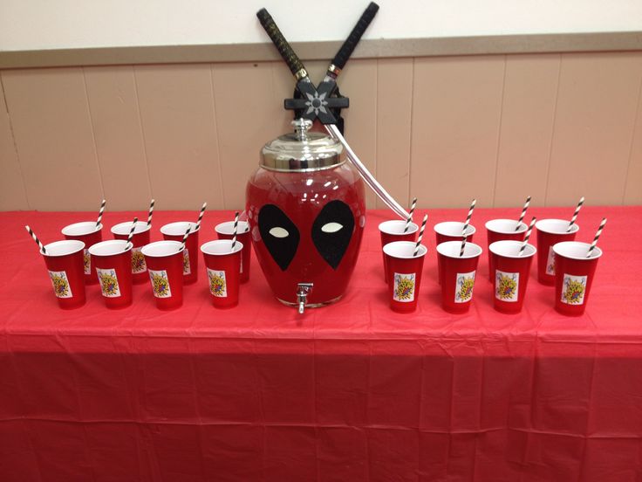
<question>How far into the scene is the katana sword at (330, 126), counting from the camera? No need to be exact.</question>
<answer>roughly 2.0 m</answer>
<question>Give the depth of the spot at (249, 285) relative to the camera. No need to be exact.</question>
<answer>roughly 1.5 m</answer>
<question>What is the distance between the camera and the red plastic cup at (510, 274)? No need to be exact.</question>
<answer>roughly 1.4 m</answer>
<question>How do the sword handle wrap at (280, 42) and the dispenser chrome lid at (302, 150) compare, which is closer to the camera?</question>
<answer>the dispenser chrome lid</answer>
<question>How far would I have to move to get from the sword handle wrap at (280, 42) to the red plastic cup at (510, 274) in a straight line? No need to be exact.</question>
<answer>roughly 1.0 m</answer>
